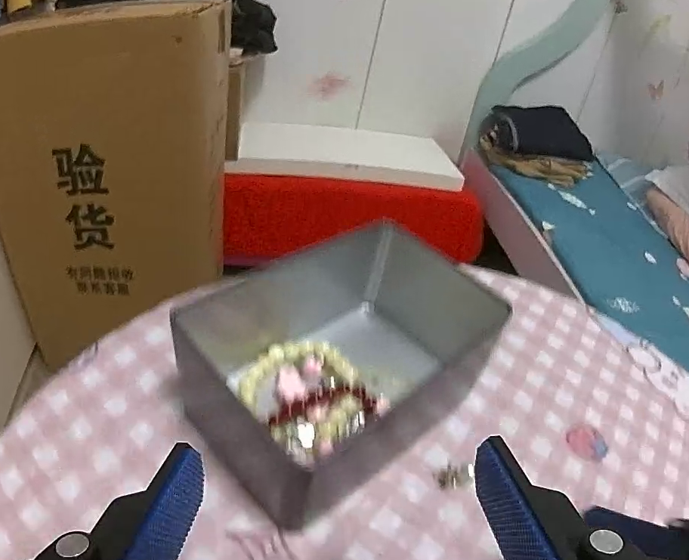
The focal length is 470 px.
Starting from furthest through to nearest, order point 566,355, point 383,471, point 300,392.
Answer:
point 566,355, point 300,392, point 383,471

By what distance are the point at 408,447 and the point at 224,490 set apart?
0.10m

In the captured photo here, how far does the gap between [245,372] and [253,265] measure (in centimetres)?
113.6

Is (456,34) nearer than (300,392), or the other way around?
(300,392)

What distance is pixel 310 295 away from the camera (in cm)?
26.3

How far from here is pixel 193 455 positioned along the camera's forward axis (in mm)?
105

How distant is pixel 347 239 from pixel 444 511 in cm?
15.3

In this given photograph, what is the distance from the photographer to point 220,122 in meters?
0.89

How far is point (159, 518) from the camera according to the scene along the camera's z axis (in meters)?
0.08

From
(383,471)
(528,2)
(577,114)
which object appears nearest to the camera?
(383,471)

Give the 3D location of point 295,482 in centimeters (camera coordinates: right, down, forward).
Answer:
(-1.8, 7.2, 15.5)

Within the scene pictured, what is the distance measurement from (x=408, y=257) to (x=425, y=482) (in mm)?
128

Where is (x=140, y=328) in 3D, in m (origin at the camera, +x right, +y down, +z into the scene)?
(-0.127, 0.028, 0.271)

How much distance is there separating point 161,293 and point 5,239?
1.208 feet

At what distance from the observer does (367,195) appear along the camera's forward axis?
4.120 feet

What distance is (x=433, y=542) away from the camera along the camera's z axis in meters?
0.19

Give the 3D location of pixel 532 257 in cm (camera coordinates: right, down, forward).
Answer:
(48.4, -6.7, 113.7)

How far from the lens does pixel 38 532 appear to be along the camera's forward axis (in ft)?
0.52

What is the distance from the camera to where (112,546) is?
0.219ft

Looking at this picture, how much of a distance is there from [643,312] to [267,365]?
0.97 meters

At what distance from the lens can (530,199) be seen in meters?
1.22

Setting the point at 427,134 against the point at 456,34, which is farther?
the point at 427,134
